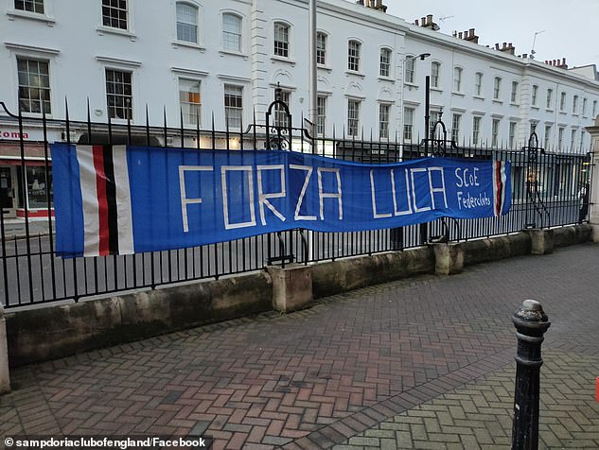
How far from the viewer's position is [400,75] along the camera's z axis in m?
27.3

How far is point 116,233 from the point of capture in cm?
488

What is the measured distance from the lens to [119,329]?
488cm

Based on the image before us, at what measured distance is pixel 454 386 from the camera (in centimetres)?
402

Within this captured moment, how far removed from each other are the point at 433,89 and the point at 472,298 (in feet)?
83.2

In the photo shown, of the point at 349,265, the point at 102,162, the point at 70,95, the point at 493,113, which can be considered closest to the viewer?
the point at 102,162

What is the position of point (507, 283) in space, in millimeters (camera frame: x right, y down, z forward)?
(3799, 1062, 7914)

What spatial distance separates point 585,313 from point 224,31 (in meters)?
19.6

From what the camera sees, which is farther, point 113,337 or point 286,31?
point 286,31

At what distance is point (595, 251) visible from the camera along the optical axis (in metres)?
11.2

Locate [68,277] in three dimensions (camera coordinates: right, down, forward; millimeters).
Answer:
(-4841, 1101, 9094)

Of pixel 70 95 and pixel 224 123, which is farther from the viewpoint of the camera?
pixel 224 123

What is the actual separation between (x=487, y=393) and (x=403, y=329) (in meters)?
1.67

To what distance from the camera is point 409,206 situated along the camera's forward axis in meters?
8.04

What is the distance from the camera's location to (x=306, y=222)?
6508 mm

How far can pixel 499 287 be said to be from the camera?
7.57 m

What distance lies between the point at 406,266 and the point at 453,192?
79.0 inches

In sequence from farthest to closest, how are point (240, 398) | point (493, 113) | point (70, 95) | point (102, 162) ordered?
point (493, 113) → point (70, 95) → point (102, 162) → point (240, 398)

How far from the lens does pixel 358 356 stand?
4660mm

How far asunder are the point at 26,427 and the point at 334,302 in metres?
4.21

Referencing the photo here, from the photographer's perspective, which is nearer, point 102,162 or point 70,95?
point 102,162

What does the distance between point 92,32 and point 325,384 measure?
1857 centimetres

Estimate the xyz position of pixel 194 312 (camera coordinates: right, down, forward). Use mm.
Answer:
(-1315, 1096, 5430)
